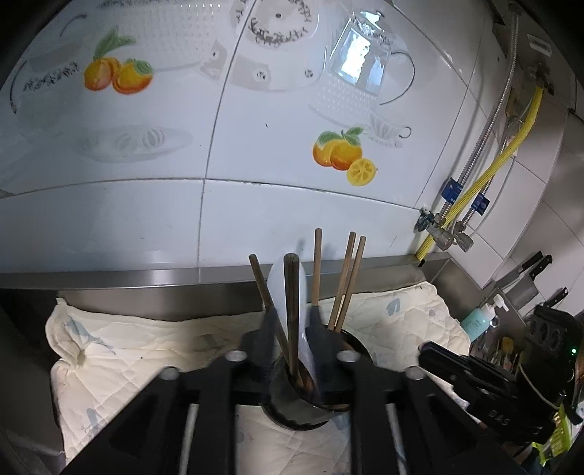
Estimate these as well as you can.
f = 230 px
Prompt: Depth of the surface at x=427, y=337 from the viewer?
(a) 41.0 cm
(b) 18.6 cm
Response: a

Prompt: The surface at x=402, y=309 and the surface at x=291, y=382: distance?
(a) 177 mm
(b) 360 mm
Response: b

